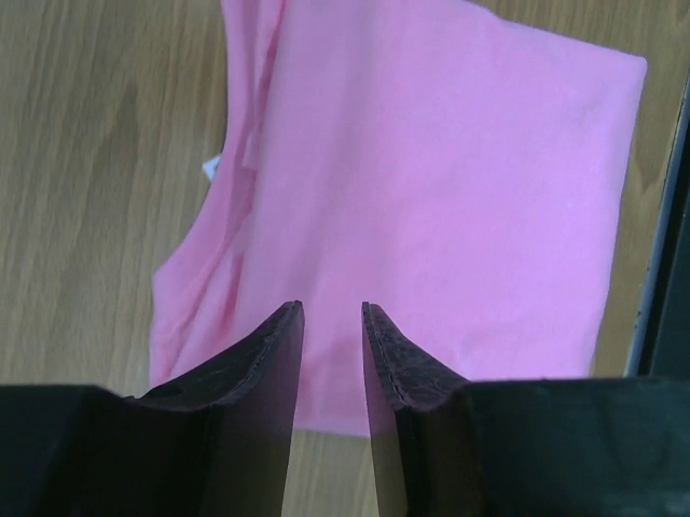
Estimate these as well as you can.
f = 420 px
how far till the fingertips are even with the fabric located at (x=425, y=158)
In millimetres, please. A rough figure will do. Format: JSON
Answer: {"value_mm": 85}
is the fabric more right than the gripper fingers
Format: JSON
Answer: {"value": true}
